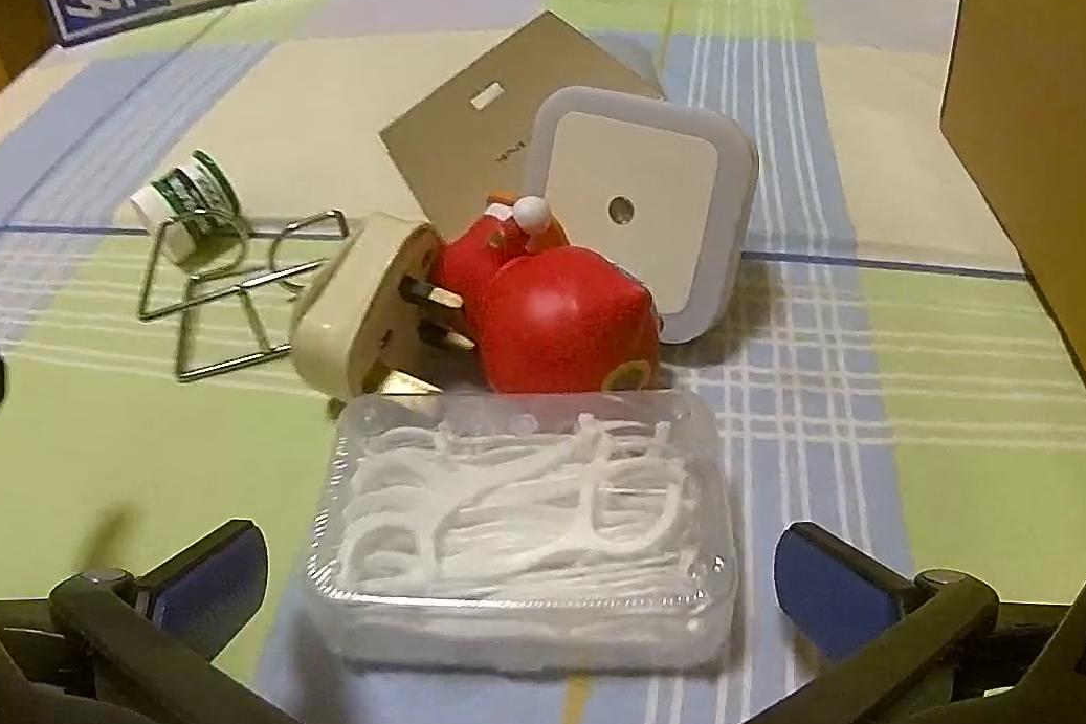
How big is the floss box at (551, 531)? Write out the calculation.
Actual size ≈ 8.6 cm
Edge pixels: (312, 533), (733, 531)
Size in pixels = √((733 − 312)² + (533 − 531)²) = 421 px
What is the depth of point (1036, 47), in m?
0.201
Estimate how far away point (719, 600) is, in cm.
14.3
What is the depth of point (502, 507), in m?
0.157
